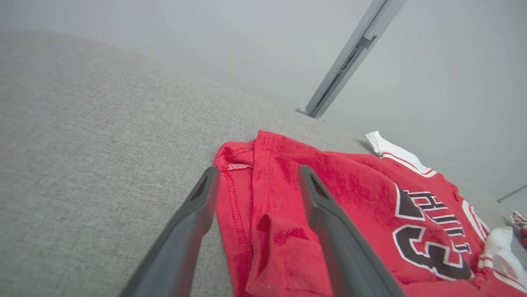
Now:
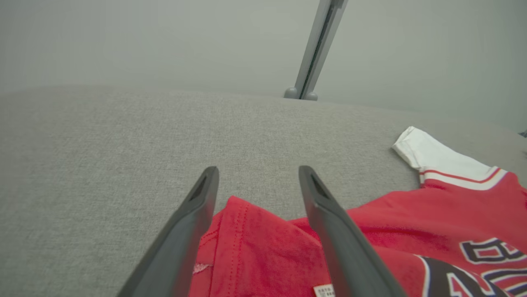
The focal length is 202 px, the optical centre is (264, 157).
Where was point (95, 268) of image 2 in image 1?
[115, 233]
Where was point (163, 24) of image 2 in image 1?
[199, 14]
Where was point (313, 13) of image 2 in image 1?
[340, 47]
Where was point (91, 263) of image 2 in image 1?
[111, 227]
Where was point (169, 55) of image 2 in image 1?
[195, 44]
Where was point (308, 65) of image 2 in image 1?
[322, 92]
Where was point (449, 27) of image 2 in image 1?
[452, 93]
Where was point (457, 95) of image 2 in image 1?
[444, 154]
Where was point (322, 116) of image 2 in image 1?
[340, 140]
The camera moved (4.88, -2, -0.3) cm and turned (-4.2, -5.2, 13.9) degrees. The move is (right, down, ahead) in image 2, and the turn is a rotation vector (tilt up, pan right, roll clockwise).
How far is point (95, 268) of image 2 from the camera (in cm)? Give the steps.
Match in image 1: (115, 233)
Lens distortion: too large to triangulate
Depth by eye: about 12.8 cm
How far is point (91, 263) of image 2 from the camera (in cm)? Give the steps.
Match in image 1: (111, 227)
Lens distortion: too large to triangulate
Depth by eye: about 12.9 cm
